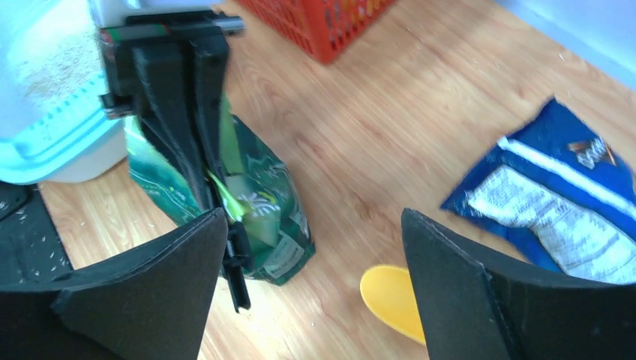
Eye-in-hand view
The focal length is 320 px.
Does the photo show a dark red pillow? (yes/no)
No.

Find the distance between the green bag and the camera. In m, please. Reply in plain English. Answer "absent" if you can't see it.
The camera's distance to the green bag comes out to 0.292 m.

